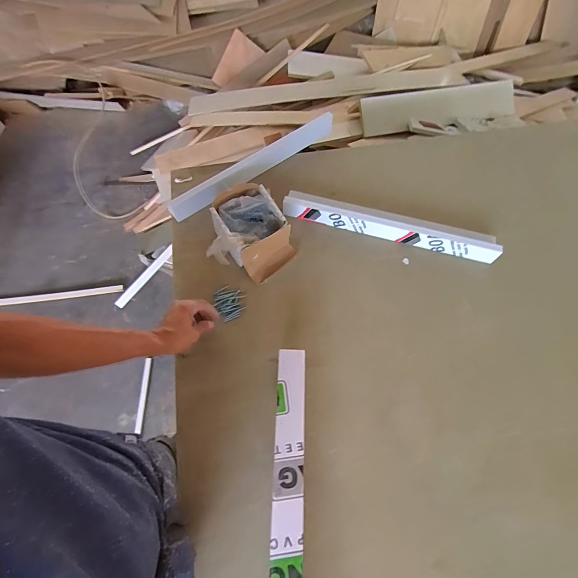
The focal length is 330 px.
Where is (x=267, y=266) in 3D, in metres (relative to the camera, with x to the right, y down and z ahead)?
(-0.048, -0.051, 0.741)

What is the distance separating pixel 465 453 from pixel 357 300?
32.9 centimetres

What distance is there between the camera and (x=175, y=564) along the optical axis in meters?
0.435

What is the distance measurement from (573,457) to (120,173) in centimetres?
223.6

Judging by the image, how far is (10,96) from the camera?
194.9cm

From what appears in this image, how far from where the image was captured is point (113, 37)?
4.862 feet

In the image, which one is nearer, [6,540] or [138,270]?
[6,540]

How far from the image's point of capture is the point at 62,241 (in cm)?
164.1

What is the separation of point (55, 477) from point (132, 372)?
49.26 inches

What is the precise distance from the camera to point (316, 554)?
0.514 metres

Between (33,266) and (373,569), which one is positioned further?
(33,266)

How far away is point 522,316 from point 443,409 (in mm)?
237

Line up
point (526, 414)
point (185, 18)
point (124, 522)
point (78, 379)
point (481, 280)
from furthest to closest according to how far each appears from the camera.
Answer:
point (185, 18) → point (78, 379) → point (481, 280) → point (526, 414) → point (124, 522)

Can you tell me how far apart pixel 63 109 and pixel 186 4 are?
3.505 ft

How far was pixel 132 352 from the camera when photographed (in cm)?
51.2

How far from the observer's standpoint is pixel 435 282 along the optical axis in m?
0.706

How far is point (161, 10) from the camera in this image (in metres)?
1.474

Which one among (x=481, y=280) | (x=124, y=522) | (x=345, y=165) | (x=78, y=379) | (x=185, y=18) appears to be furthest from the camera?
(x=185, y=18)

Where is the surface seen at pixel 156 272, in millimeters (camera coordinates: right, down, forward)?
(-638, -80, 1585)

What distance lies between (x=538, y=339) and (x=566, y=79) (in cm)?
196.6

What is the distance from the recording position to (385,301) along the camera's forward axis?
69.4 centimetres

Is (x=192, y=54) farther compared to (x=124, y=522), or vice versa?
(x=192, y=54)

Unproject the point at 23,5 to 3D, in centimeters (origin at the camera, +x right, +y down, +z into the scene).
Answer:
(-115.8, -123.4, 144.1)
